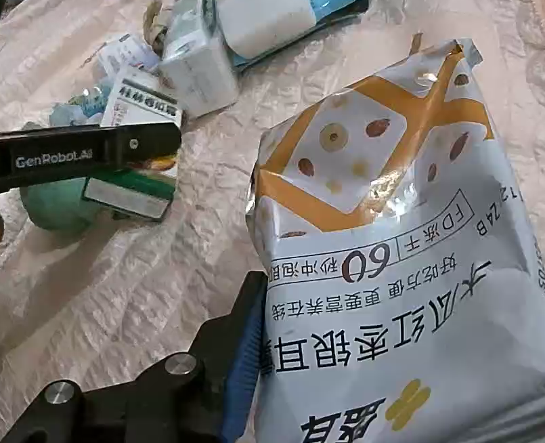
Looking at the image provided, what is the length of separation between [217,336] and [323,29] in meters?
0.245

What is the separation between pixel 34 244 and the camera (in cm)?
26.8

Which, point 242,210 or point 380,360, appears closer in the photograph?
point 380,360

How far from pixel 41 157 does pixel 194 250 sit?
0.086 m

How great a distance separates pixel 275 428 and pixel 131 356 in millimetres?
108

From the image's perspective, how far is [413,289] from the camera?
3.67 inches

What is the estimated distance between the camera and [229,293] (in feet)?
0.581

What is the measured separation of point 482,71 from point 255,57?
0.154m

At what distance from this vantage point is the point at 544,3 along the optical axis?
0.186 m

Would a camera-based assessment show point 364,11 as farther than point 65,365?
Yes

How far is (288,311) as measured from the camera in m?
0.105

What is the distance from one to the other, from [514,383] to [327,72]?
0.224m

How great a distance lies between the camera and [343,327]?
3.83 inches

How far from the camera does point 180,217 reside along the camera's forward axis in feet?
0.732

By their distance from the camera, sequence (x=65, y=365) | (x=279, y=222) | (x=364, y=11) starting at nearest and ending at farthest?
(x=279, y=222) → (x=65, y=365) → (x=364, y=11)

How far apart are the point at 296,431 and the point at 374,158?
74 millimetres

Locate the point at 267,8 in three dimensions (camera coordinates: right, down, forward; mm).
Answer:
(-6, -135, 244)

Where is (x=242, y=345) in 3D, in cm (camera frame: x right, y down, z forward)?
(-0.7, 2.9, 9.4)

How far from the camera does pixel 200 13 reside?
10.36 inches

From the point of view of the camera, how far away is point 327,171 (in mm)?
118

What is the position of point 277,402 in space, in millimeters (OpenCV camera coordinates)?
(0, 43, 92)

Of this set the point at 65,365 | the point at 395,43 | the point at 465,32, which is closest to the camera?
the point at 65,365

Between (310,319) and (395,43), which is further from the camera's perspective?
(395,43)
